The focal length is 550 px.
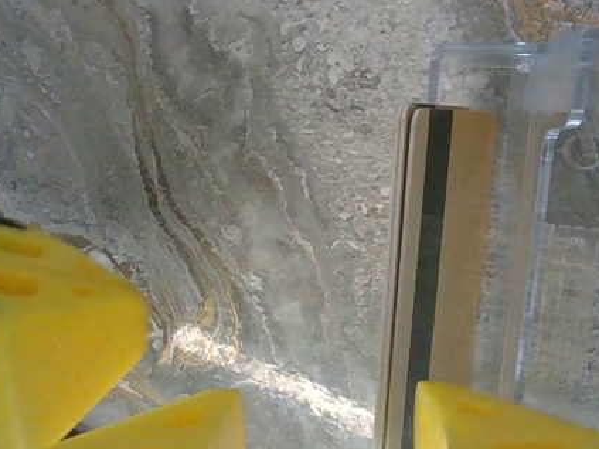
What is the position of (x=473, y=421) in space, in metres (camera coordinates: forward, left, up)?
(0.076, -0.024, -0.027)

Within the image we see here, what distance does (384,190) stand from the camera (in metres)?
0.146

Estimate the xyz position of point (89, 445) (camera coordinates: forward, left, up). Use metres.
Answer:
(0.074, 0.027, -0.029)

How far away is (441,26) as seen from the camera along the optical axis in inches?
5.21

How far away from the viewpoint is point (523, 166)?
13.2 centimetres

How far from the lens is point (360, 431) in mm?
162

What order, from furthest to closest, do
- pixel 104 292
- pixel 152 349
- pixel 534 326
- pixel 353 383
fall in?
pixel 152 349
pixel 353 383
pixel 534 326
pixel 104 292

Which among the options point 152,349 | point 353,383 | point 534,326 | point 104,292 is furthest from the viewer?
point 152,349

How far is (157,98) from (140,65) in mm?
11

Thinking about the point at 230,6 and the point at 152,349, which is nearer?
the point at 230,6

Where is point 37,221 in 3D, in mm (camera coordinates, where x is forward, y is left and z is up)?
(192, 89, 1)

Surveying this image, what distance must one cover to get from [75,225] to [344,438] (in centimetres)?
10.9

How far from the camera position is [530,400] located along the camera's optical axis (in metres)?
0.142

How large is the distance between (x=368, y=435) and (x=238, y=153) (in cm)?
8.9

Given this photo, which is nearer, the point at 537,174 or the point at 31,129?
the point at 537,174

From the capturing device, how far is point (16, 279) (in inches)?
4.35

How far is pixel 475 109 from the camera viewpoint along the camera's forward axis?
133 mm

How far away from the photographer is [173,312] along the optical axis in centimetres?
17.8

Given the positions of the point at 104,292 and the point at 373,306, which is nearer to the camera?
the point at 104,292

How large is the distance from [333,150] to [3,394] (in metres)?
0.093

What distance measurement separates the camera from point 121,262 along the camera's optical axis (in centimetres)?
18.2

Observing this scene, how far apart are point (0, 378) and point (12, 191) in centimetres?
11.5
